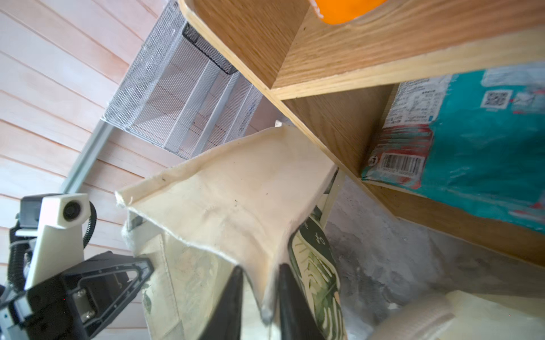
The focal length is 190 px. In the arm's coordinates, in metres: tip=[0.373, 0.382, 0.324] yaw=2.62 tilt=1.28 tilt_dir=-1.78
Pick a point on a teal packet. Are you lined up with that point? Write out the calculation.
Teal packet: at (472, 141)
Where the gripper would land if lowered vertically: (257, 275)
Offset right in the image ≈ 0.117 m
Offset up in the image ≈ 0.080 m
Image right, in the arm's axes = (cos(yaw), sin(yaw)) = (cos(2.62), sin(2.62)) = (-0.867, 0.498)
Image up, in the arm's axes = (-sin(yaw), cos(yaw)) = (-0.498, -0.867)
Move = offset right * image right + offset up * image up = 0.117 * (-0.867, 0.498) + 0.080 * (-0.498, -0.867) = (-0.141, -0.011) m
New position = tip + move = (0.373, 0.382) + (-0.141, -0.011) = (0.232, 0.371) m
Distance to move = sqrt((-0.141)^2 + (-0.011)^2) = 0.141 m
Lined up (within 0.02 m)? 0.141 >= 0.02, so no
